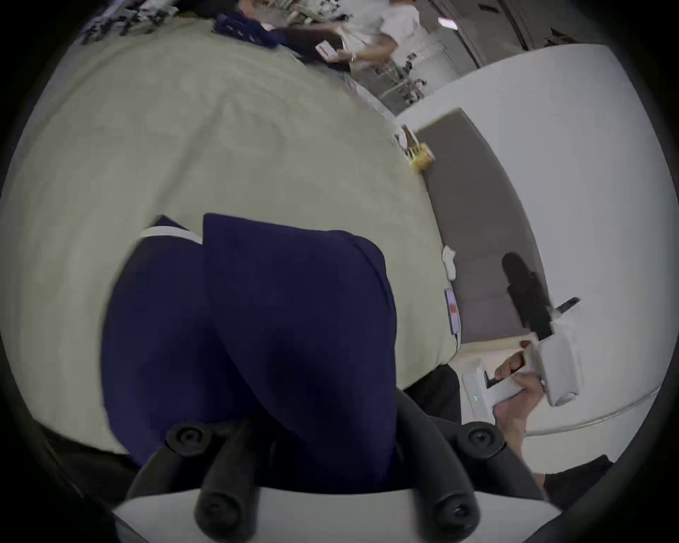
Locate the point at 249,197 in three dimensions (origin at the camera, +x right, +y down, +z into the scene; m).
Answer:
(-0.119, -0.099, 0.237)

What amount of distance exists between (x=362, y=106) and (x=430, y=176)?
444 mm

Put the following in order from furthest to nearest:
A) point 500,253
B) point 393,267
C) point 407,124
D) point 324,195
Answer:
point 407,124
point 500,253
point 393,267
point 324,195

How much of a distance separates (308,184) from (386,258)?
21.8 centimetres

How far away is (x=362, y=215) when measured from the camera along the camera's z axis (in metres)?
0.403

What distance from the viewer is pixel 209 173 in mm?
200

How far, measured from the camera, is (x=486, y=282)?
0.608 metres

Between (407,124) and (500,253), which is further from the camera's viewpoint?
(407,124)

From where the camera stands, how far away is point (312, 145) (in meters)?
0.353

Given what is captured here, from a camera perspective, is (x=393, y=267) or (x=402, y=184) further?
(x=402, y=184)

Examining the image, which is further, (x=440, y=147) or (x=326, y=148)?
(x=440, y=147)

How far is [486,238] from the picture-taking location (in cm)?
61.8

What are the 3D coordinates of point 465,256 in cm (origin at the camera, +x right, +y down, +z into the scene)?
(48.5, -6.2, 67.7)

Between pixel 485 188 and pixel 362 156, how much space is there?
539mm

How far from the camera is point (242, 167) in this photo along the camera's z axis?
0.237 m

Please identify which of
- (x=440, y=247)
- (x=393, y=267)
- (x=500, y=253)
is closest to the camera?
(x=393, y=267)

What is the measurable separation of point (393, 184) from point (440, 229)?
0.335 meters

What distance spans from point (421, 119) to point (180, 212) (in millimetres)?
1466

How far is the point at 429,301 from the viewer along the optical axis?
53.0 centimetres

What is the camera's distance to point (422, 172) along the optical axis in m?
0.852

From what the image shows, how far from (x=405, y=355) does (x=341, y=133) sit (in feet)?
1.858

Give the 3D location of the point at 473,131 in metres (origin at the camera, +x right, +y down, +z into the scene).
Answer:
(0.623, -0.659, 0.648)

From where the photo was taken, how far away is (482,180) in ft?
2.062
